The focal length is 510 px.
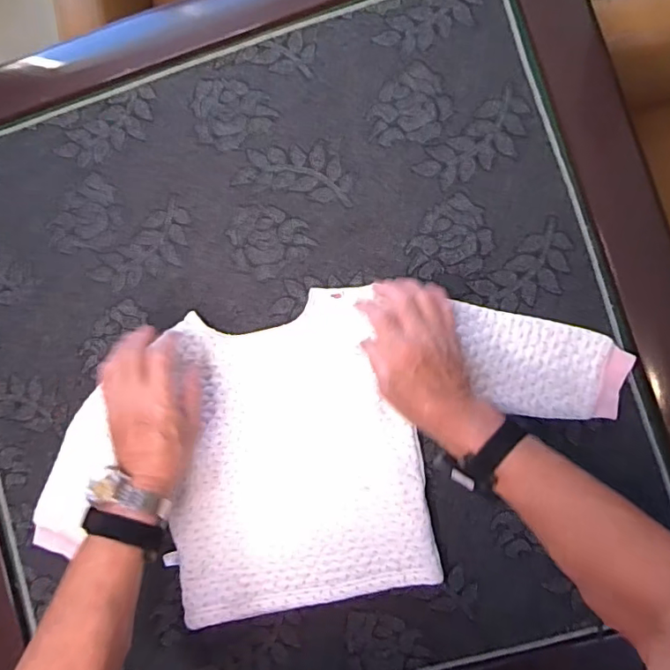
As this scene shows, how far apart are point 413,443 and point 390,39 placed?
0.485m

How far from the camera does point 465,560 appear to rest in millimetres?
587

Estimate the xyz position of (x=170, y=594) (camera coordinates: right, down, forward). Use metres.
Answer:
(-0.200, 0.316, 0.621)

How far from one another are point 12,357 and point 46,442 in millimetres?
118

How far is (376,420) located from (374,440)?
24 mm

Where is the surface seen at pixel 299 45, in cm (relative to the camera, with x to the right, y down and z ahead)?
(-4.4, -35.9, 63.3)

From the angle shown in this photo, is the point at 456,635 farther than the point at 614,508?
Yes

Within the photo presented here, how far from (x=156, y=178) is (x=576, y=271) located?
0.525 meters

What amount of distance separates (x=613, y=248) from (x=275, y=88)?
47.1 centimetres

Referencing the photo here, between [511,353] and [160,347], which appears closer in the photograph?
[160,347]

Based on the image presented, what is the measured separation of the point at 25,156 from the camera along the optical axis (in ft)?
2.170

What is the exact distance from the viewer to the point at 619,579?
0.378 metres

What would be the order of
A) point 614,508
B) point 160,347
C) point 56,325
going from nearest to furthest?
point 614,508 < point 160,347 < point 56,325

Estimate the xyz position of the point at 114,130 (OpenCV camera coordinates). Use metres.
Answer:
(-0.283, -0.261, 0.654)

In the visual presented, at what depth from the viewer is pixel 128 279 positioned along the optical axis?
0.647 meters

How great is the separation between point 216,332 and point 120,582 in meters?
0.281

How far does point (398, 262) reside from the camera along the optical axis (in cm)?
61.0

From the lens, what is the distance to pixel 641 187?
23.99 inches

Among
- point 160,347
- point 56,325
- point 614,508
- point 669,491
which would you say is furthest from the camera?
point 56,325

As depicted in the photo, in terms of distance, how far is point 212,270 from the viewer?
63.4cm

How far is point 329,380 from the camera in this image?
2.000 ft

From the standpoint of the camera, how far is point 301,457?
61.2cm
